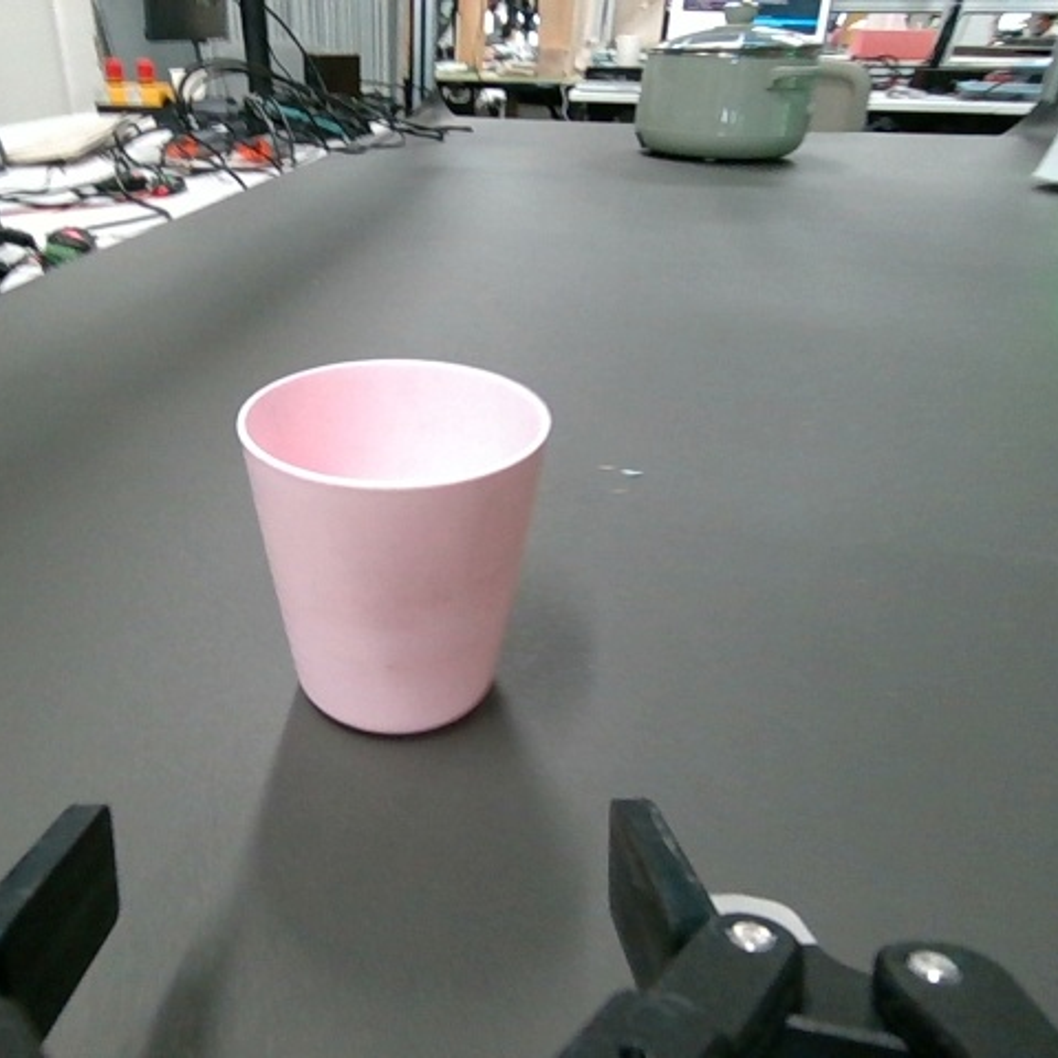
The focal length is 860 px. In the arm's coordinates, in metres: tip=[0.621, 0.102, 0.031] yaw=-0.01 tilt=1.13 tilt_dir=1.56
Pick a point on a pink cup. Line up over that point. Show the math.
Pink cup: pixel (397, 596)
Spot straight below the gripper: (372, 944)
Error right in the image ≈ 0.005 m
Error up in the image ≈ 0.053 m
Image right, in the arm's axes = (cos(yaw), sin(yaw)) = (cos(-0.01), sin(-0.01)) = (1.000, -0.010)
Image up, in the arm's axes = (-sin(yaw), cos(yaw)) = (0.010, 1.000)
Move = error right · image right + error up · image up = 0.005 · (1.000, -0.010) + 0.053 · (0.010, 1.000) = (0.006, 0.053) m
New position = tip + move = (0.621, 0.102) + (0.006, 0.053) = (0.627, 0.155) m
Length of the move = √(0.006² + 0.053²) = 0.053 m
Already lined up (within 0.02 m)? 0.053 ≥ 0.02, so no
